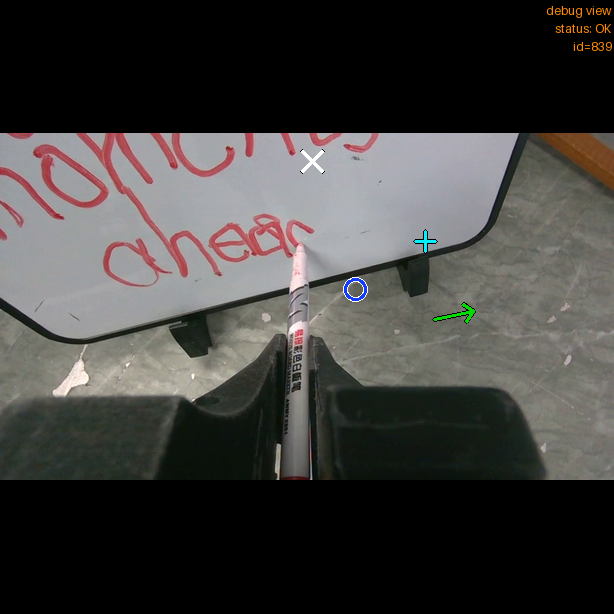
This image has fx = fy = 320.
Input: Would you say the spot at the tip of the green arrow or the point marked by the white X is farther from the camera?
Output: The spot at the tip of the green arrow
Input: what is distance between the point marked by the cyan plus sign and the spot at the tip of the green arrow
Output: 7.3 cm
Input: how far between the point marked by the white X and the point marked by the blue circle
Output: 10.8 cm
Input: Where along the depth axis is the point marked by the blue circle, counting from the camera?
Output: 23.6 cm
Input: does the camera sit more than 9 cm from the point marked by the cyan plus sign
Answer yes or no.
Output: Yes
